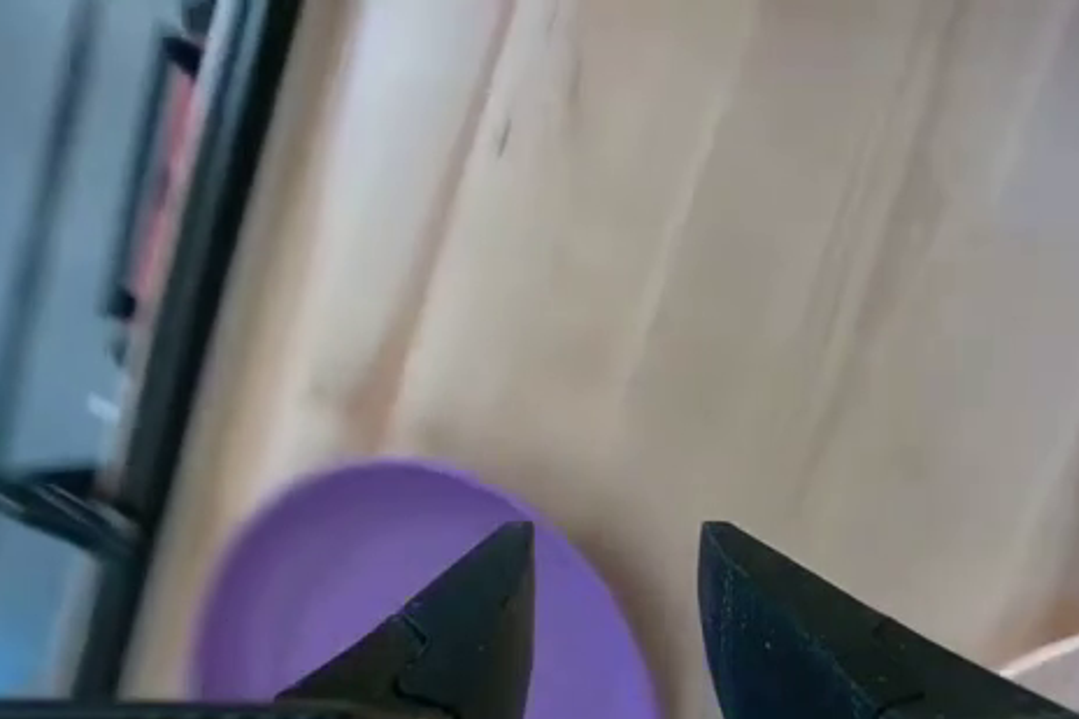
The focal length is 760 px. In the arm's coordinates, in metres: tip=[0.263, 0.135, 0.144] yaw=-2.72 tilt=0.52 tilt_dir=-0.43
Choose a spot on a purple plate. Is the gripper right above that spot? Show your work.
Purple plate: at (333, 571)
Spot straight below the gripper: (754, 495)
Offset right in the image ≈ -0.165 m
Offset up in the image ≈ -0.033 m
Image right, in the arm's axes = (cos(yaw), sin(yaw)) = (cos(-2.72), sin(-2.72)) = (-0.912, -0.409)
Image up, in the arm's axes = (-sin(yaw), cos(yaw)) = (0.409, -0.912)
Move = offset right × image right + offset up × image up = -0.165 × (-0.912, -0.409) + (-0.033) × (0.409, -0.912) = (0.137, 0.098) m
Target = tip + move = (0.263, 0.135) + (0.137, 0.098) = (0.400, 0.233) m
Length of the move = √(0.137² + 0.098²) = 0.168 m
Lined up (within 0.02 m)? 0.168 ≥ 0.02, so no
